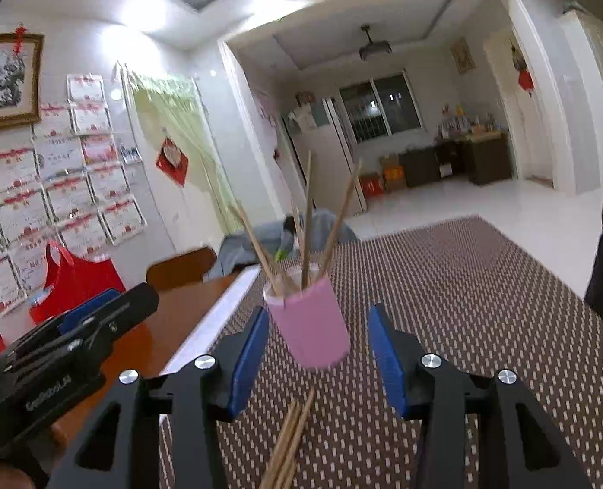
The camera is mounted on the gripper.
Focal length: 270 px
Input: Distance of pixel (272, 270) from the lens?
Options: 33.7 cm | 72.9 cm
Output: 33.7 cm
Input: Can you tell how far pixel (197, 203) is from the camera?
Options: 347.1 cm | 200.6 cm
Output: 200.6 cm
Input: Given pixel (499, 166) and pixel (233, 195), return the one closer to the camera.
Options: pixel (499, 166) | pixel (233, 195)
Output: pixel (233, 195)
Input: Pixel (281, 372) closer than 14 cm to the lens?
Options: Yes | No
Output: No
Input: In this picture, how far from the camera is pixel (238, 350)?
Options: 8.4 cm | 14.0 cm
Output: 8.4 cm
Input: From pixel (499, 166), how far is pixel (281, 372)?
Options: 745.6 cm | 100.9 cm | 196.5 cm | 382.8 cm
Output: 382.8 cm
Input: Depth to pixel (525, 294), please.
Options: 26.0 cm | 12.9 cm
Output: 26.0 cm
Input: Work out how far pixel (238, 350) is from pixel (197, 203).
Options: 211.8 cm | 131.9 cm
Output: 211.8 cm
